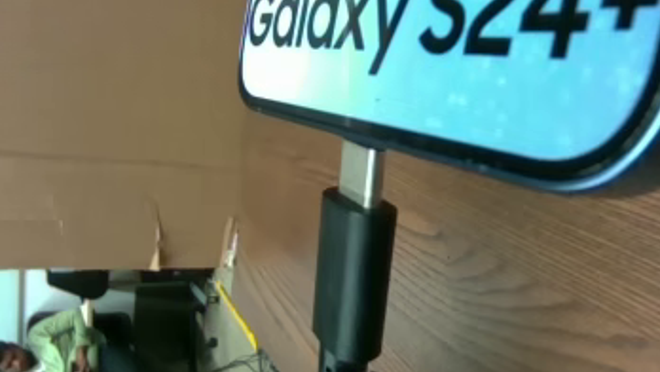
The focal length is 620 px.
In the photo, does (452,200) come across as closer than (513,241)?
No

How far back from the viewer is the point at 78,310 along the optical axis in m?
3.559

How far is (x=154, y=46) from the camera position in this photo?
80.0 cm

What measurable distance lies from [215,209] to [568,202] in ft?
2.012

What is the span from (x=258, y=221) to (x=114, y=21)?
30.7 centimetres

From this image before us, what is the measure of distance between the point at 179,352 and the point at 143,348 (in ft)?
0.653

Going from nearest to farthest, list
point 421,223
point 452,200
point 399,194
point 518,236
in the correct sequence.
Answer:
point 518,236, point 452,200, point 421,223, point 399,194

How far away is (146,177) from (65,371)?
2.660 meters

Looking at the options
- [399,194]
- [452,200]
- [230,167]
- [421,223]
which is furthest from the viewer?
[230,167]

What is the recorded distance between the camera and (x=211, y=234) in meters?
0.895

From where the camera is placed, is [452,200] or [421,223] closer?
[452,200]

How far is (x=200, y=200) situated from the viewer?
0.875m

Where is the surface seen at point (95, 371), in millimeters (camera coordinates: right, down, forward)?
(-1140, 903, 3021)

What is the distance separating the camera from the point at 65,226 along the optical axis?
801 millimetres

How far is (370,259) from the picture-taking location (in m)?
0.083

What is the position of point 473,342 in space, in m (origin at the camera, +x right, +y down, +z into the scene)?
(0.101, 0.110, 0.428)

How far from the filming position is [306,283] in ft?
2.239

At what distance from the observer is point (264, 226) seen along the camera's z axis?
80.5cm

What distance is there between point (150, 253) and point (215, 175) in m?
0.139

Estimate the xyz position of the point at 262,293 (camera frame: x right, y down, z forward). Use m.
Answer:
(-0.087, 0.139, 0.802)

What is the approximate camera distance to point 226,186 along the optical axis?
2.915 ft

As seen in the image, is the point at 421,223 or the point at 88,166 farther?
the point at 88,166

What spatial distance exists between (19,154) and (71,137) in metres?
0.062
